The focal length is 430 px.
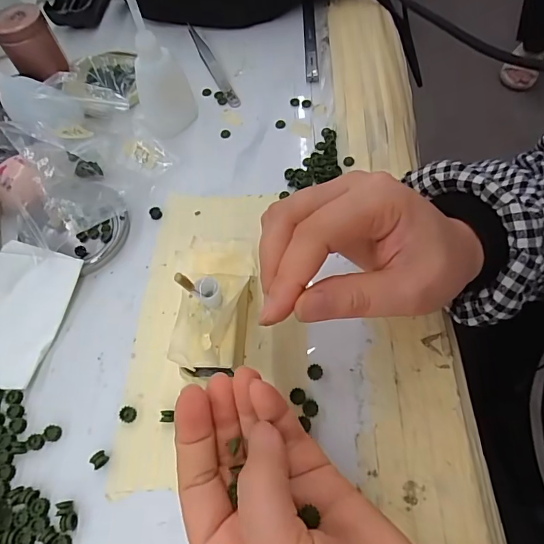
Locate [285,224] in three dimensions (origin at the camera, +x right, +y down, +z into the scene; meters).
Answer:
(0.006, -0.022, 0.192)

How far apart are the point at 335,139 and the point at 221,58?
151mm

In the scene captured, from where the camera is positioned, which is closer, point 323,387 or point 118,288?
point 323,387

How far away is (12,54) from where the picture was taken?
369 millimetres

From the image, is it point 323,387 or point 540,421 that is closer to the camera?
point 323,387

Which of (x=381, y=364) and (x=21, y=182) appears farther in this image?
(x=21, y=182)

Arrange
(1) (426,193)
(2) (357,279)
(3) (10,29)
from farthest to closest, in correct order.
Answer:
(3) (10,29) > (1) (426,193) > (2) (357,279)

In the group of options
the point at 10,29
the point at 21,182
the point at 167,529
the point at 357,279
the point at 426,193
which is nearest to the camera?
the point at 357,279

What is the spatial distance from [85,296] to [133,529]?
0.14 m

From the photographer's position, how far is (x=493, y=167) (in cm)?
30.5

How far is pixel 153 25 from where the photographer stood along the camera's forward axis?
1.440 ft

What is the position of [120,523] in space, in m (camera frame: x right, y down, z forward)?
(-0.079, 0.131, 0.232)

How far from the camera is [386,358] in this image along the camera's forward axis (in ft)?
0.85

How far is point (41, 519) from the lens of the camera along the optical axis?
9.13 inches

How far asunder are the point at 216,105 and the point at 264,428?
28.9 cm

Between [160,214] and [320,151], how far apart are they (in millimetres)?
135

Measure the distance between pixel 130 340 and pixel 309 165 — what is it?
182 mm

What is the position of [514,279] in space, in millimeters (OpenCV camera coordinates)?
(134, 4, 237)

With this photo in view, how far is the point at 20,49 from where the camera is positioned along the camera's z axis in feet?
1.20

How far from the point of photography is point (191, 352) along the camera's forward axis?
0.23m

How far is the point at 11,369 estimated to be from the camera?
0.884 ft

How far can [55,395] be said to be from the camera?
0.869 ft

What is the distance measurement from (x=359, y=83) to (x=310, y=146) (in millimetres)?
74
